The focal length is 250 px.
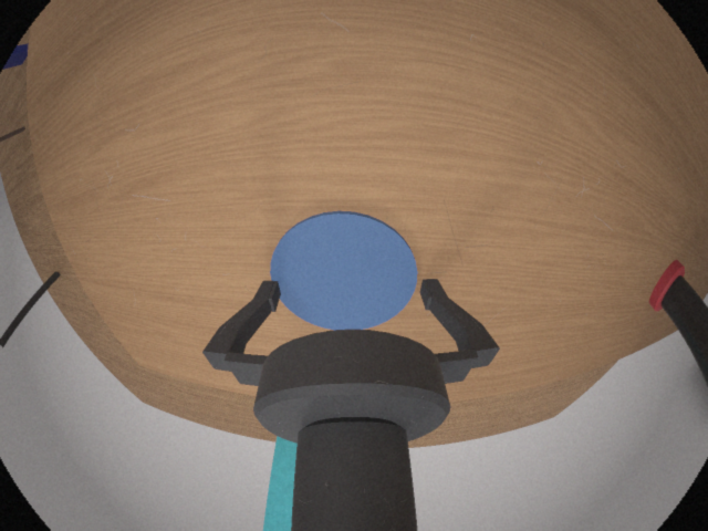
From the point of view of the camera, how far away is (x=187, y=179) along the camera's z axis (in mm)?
125

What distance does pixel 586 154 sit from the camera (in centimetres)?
10.4

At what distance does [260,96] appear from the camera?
0.101m

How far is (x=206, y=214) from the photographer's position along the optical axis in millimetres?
139

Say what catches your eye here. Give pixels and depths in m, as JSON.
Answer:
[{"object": "coaster", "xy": [344, 270], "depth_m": 0.158}]

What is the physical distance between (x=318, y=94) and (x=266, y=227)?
0.271 ft

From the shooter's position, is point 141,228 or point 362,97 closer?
point 362,97

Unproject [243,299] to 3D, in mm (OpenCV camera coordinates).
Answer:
(-86, 26, 181)

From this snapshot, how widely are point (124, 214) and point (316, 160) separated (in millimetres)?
163

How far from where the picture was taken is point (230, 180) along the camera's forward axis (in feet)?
0.418

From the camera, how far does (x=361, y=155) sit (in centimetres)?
12.0

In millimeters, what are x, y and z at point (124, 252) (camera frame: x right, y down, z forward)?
(-205, -11, 157)

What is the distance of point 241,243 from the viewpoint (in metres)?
0.152

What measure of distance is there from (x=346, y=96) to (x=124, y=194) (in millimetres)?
173

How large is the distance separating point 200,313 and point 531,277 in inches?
11.14

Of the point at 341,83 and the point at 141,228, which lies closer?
the point at 341,83

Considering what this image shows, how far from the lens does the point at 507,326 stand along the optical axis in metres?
0.198
